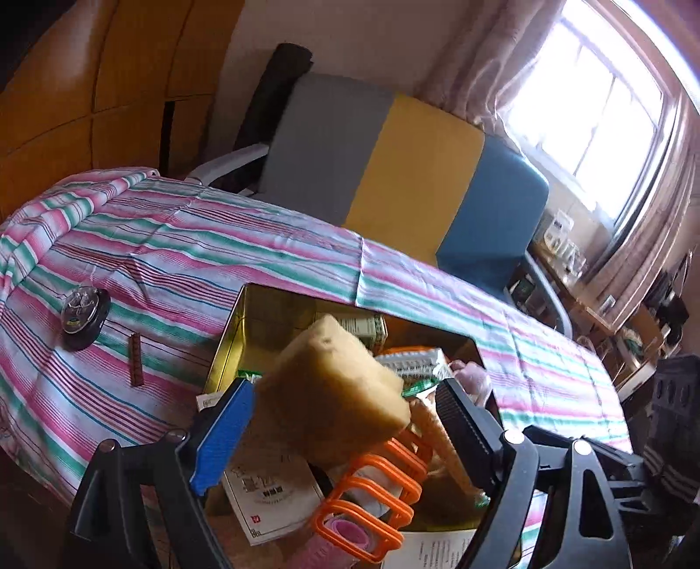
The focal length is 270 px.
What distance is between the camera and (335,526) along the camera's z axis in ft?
0.337

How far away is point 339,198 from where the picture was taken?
920 millimetres

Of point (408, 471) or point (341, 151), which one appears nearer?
point (408, 471)

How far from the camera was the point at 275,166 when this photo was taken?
2.907 ft

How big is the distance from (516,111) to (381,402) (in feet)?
4.778

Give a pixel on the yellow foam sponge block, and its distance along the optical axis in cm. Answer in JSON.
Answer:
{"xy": [333, 389], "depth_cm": 12.1}

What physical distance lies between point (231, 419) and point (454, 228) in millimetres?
1001

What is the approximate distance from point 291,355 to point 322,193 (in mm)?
901

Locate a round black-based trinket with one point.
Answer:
(84, 314)

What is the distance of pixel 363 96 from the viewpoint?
2.437 ft

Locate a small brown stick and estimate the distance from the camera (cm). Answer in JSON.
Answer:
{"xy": [135, 358], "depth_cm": 19.7}

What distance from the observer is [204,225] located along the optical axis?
36.8cm

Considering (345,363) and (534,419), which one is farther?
(534,419)

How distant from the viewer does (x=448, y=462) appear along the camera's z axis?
14.4cm

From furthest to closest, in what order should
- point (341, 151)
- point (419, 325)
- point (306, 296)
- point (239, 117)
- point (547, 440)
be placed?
1. point (239, 117)
2. point (341, 151)
3. point (419, 325)
4. point (306, 296)
5. point (547, 440)

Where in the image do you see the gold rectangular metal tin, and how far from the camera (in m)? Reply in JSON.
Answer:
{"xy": [227, 333], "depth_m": 0.206}

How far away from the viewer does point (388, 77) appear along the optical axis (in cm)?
81.5

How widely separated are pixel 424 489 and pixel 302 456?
0.385 feet

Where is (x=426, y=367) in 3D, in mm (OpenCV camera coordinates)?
(70, 52, 220)

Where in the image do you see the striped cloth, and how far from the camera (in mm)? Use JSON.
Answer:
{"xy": [183, 246], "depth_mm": 323}

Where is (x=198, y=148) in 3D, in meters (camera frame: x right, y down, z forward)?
(-0.723, -0.780, 1.022)

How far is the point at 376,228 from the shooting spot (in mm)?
958
